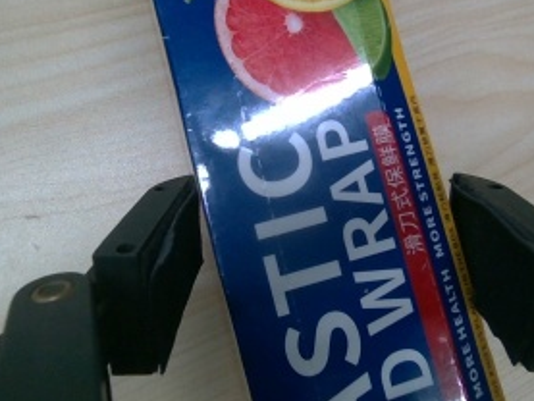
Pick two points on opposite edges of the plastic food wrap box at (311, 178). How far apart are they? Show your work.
Physical size ≈ 4.8 cm
Endpoints: (206, 206), (431, 147)
Size in pixels = √((431 - 206)² + (206 - 147)²) = 233 px
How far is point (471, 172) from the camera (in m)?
0.151
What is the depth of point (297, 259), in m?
0.078
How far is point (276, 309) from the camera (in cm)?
7.6
